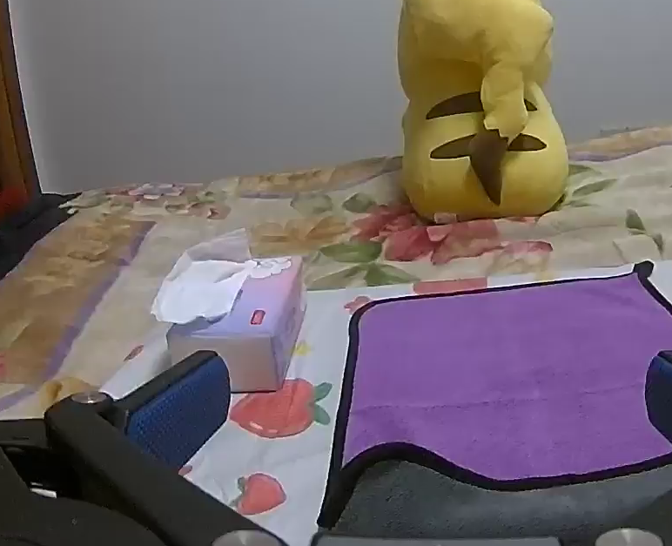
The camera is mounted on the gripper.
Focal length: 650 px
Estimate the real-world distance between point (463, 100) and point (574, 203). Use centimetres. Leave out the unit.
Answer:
21.6
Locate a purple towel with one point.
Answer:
(507, 371)
